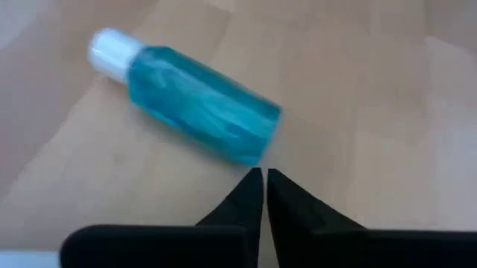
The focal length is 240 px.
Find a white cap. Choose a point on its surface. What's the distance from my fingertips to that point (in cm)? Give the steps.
Where the fingertips would meet: pixel (263, 178), depth: about 11.0 cm
White cap: pixel (115, 48), depth: about 10.7 cm
Forward = object depth - fingertip depth = 10.7 - 11.0 = -0.3 cm
Right of the fingertips: about -6.6 cm
Down from the fingertips: about -5.9 cm
Straight-line distance = sqrt(forward^2 + right^2 + down^2) = sqrt((-0.3)^2 + (-6.6)^2 + (-5.9)^2) = 8.9 cm
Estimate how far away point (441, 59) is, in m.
0.18
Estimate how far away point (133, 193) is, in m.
0.10
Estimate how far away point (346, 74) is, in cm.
15.4
